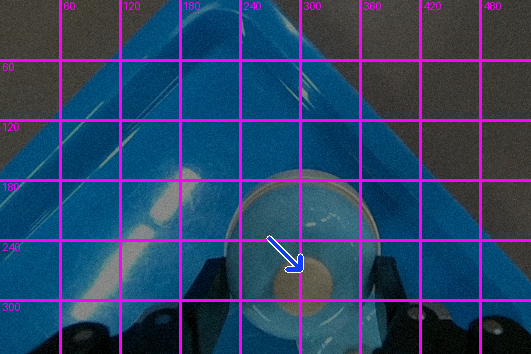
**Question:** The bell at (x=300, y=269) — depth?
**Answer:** 0.135 m

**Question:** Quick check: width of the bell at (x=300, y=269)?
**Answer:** 0.056 m

